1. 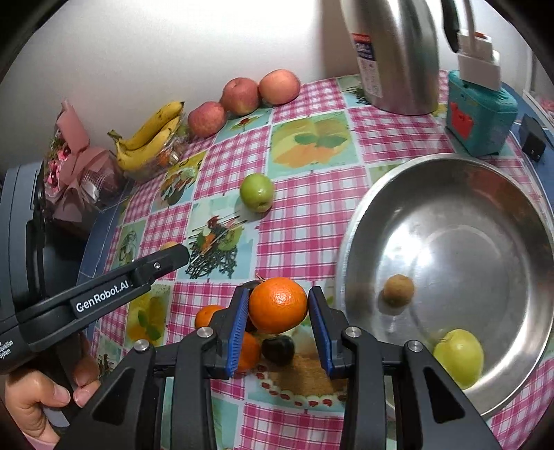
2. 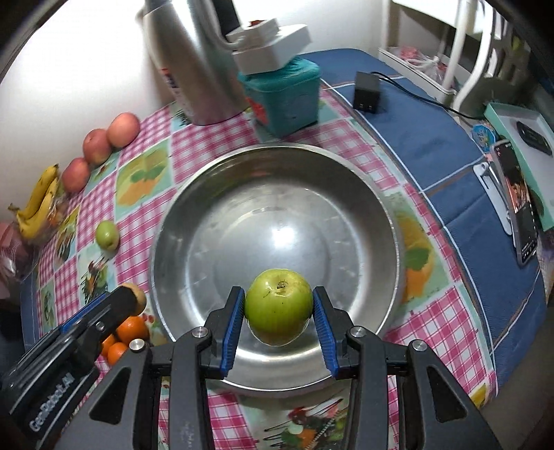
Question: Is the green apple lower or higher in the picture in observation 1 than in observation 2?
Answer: Higher

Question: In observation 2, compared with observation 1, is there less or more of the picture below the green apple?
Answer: Less

